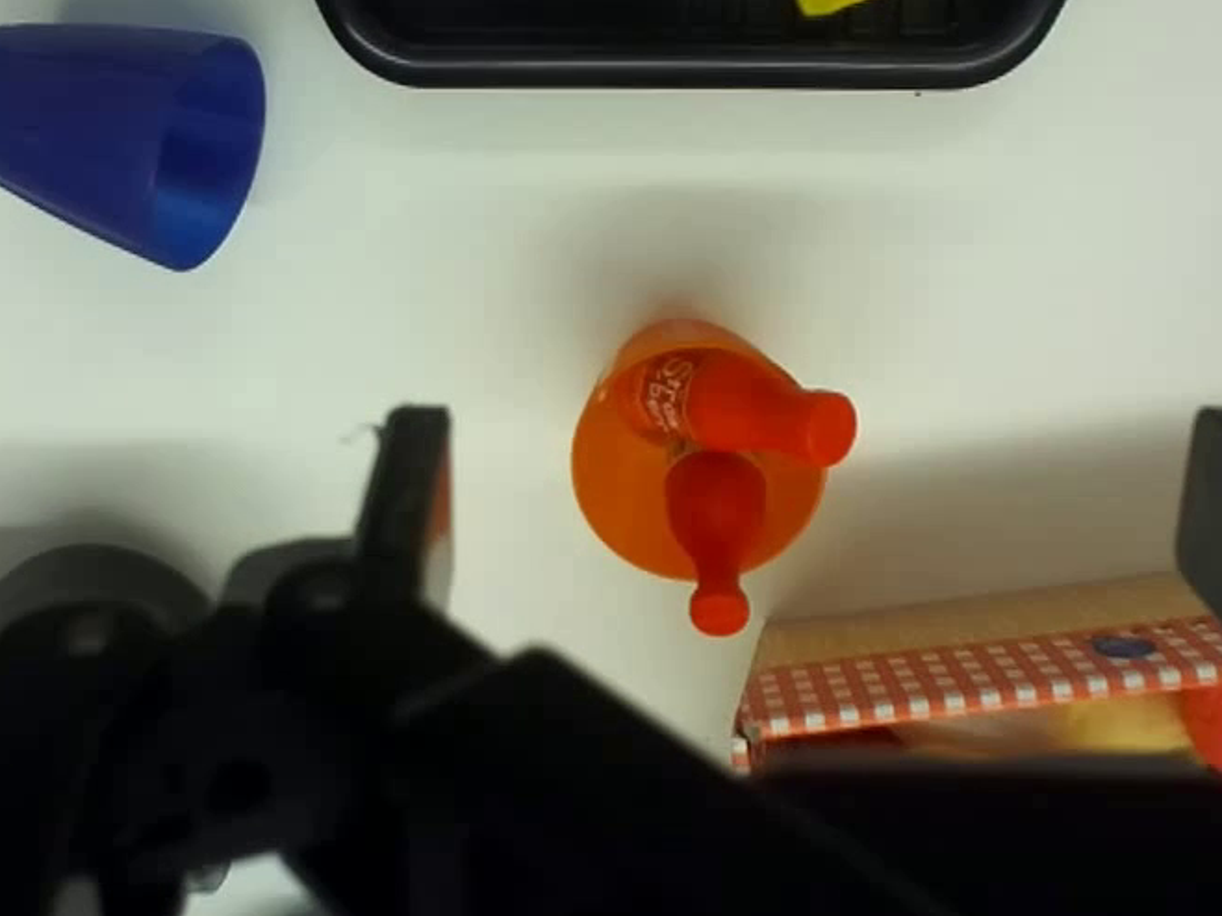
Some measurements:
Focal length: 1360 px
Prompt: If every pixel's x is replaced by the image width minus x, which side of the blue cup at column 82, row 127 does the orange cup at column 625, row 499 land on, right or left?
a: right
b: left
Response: b

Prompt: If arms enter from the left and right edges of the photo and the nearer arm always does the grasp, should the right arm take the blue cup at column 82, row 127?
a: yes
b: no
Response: b

